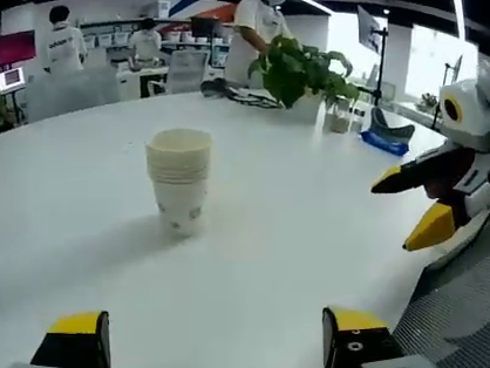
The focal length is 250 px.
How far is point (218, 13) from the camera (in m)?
4.670
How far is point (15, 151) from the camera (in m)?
0.560
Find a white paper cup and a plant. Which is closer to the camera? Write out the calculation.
White paper cup: pixel (178, 200), depth ≈ 27.3 cm
Plant: pixel (293, 68), depth ≈ 67.6 cm
Depths: 27.3 < 67.6
Closer to the camera: white paper cup
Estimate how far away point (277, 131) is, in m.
0.694
